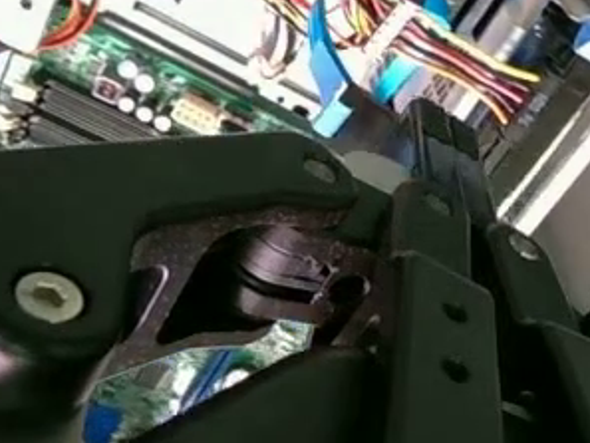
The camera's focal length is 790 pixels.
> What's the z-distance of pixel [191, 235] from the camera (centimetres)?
9.7 centimetres, roughly.
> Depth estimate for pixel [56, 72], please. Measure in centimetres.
Looks like 37.9 centimetres.
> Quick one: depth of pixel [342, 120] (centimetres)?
Pixel [342, 120] sits about 16.0 centimetres away.
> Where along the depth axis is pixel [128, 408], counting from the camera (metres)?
It's 0.493 metres away.
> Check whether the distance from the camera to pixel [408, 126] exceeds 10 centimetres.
yep
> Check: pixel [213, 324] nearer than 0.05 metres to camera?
nope
